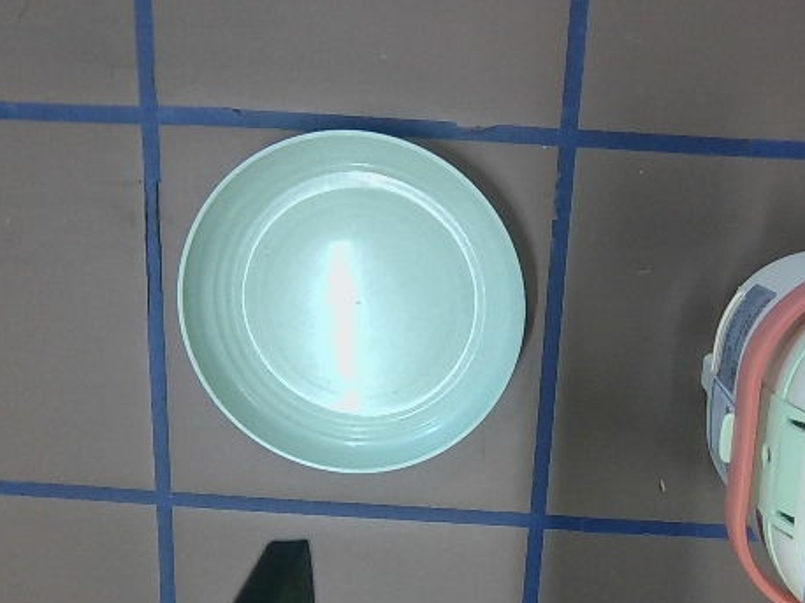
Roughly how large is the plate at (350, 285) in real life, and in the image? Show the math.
Actual size ~ 20.5 cm
Opposite edges: (178, 302), (524, 302)
Size in the image = 524 - 178 = 346 px
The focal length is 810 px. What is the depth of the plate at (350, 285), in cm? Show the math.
Depth = focal length * actual size / size in the image = 810 * 20.5 / 346 = 48.0 cm
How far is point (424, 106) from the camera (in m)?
0.471
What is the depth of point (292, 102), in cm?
47.3
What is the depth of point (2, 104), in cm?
47.6
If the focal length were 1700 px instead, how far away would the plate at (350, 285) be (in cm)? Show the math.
Depth = focal length * actual size / size in the image = 1700 * 20.5 / 346 = 100.7 cm
